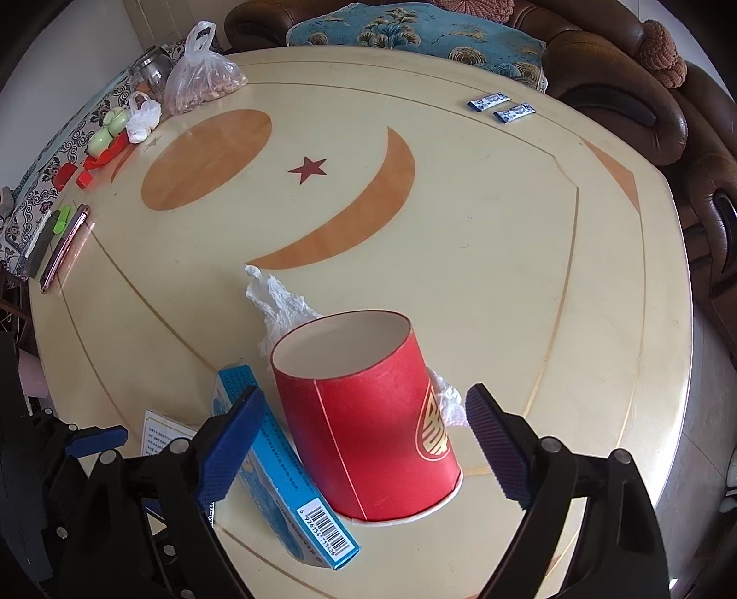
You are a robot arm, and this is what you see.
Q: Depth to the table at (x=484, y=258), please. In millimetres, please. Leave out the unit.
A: 196
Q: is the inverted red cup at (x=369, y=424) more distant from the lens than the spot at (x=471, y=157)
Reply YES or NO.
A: NO
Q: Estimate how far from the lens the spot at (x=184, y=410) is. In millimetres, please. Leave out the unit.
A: 173
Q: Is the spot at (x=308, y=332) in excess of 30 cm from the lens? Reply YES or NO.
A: NO
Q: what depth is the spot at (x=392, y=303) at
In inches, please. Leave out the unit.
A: 7.5
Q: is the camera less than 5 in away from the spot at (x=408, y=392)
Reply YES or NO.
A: YES
